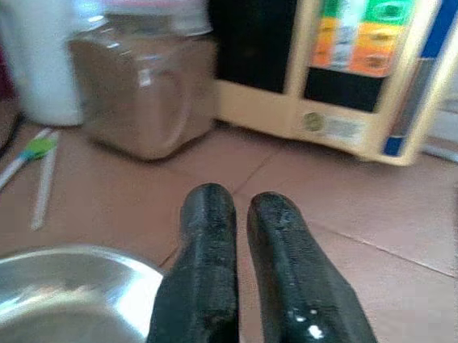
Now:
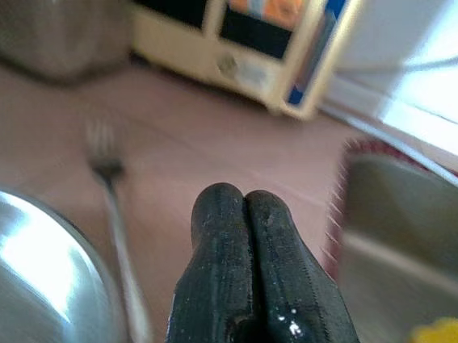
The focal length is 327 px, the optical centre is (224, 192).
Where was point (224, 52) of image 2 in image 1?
[308, 111]
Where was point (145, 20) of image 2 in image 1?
[229, 93]
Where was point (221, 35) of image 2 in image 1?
[304, 94]
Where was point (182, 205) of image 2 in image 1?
hidden
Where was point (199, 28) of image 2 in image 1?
[282, 92]
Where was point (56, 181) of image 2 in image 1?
[160, 265]
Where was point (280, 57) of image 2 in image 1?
[371, 106]
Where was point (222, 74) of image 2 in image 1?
[308, 132]
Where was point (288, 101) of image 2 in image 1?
[384, 149]
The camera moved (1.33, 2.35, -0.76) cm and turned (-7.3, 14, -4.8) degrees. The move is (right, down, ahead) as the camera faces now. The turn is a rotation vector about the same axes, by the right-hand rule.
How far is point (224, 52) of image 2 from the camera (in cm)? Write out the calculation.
Same point in image 1: (308, 111)
Lens distortion: small
Without the rotation = (308, 111) rotated by (7.3, -14, 4.8) degrees = (236, 73)
Shift in y = 73 − 52 = 21 px
Pixels from centre = 73 − 192 = -119 px
Depth = (focal length × move down − pixels from centre × move ahead) / shift = (327 × 2.35 − (-119) × (-0.76)) / 21 = (768.45 − 90.44) / 21 = 678.01 / 21 = 32.3 cm
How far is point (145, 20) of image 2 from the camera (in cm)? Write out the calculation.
Same point in image 1: (229, 93)
Lens distortion: small
Without the rotation = (229, 93) rotated by (7.3, -14, 4.8) degrees = (157, 40)
Shift in y = 40 − 20 = 20 px
Pixels from centre = 40 − 192 = -152 px
Depth = (focal length × move down − pixels from centre × move ahead) / shift = (327 × 2.35 − (-152) × (-0.76)) / 20 = (768.45 − 115.52) / 20 = 652.93 / 20 = 32.6 cm
